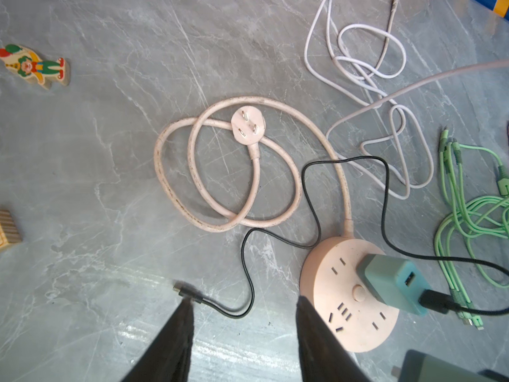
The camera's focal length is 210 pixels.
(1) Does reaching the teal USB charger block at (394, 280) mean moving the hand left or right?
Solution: right
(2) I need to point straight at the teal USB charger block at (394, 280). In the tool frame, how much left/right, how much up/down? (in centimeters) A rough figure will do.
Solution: 12 cm to the right; 6 cm down
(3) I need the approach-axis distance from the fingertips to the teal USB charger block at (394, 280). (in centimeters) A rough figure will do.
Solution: around 6 cm
